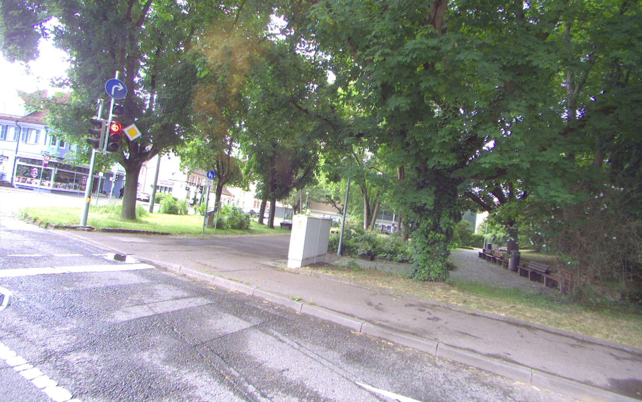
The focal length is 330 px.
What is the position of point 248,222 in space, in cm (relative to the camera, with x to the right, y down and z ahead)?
(-515, 84, 2296)

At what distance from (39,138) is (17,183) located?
5368 mm

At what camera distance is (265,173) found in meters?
27.6

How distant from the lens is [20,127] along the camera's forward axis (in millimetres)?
36912

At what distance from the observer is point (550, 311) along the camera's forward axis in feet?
23.3

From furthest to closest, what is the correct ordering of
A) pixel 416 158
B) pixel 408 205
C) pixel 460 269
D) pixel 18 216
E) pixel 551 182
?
pixel 460 269 > pixel 18 216 > pixel 408 205 > pixel 416 158 > pixel 551 182

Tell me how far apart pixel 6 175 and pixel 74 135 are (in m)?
34.8

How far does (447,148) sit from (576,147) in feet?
9.50

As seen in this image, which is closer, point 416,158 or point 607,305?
point 416,158

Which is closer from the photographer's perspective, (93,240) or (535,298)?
(535,298)

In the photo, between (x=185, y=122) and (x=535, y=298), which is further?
(x=185, y=122)

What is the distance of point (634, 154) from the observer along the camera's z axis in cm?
872

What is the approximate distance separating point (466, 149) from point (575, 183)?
2.35 m

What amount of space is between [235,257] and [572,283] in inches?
346

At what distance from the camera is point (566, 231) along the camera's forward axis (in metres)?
7.03

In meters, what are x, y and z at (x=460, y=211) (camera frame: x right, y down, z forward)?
(3.46, 0.03, 8.24)

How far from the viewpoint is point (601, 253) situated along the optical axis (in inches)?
267

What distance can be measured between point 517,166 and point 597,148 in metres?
2.31

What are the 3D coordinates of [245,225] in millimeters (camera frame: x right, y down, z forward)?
(-5184, 1010, 22342)

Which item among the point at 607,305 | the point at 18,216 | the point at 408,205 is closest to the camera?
the point at 408,205

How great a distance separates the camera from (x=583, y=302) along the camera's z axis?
7806mm

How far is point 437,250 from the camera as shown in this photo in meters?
8.50

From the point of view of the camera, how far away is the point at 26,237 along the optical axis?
27.0ft
